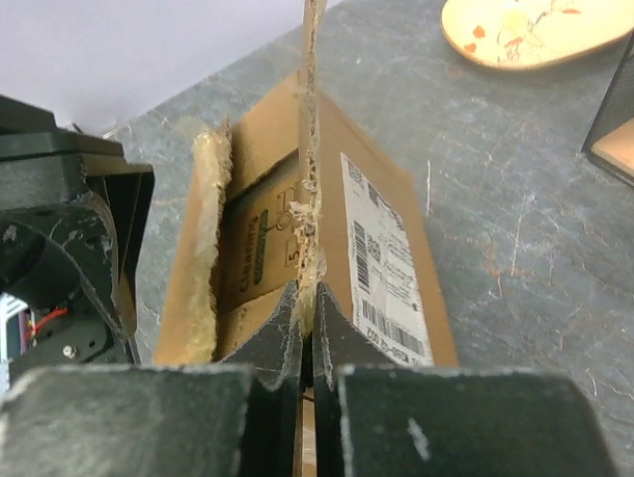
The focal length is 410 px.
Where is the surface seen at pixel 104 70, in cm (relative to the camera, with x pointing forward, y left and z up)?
(59.3, 31.5, 24.9)

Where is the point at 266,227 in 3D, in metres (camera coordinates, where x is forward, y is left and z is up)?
(0.216, 0.027, 0.006)

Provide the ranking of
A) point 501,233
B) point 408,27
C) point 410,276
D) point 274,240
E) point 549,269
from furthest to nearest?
point 408,27 > point 501,233 > point 549,269 > point 410,276 > point 274,240

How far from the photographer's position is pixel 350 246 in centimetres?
18.8

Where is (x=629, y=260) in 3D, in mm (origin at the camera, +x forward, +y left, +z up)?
(305, -237, -17)

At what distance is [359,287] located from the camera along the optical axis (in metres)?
0.180

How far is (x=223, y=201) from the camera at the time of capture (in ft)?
0.749

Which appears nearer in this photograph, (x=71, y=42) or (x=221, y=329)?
(x=221, y=329)

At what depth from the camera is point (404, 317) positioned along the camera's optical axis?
206 mm

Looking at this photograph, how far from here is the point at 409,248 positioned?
10.03 inches

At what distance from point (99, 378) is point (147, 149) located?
1.838 feet

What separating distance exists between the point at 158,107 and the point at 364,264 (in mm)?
511

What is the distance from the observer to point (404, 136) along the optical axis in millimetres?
433

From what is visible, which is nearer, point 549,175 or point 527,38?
point 549,175

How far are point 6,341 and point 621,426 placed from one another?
0.539 meters

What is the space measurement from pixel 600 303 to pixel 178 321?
29.0 cm

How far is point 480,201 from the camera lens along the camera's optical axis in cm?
36.6

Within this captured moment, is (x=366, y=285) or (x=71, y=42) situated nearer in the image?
(x=366, y=285)

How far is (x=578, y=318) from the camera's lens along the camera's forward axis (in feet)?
0.959

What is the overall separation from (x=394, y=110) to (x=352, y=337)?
1.336ft

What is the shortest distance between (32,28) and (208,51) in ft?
0.762

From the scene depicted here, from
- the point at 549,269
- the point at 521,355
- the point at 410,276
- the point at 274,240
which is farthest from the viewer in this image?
the point at 549,269

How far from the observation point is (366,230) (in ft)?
0.693
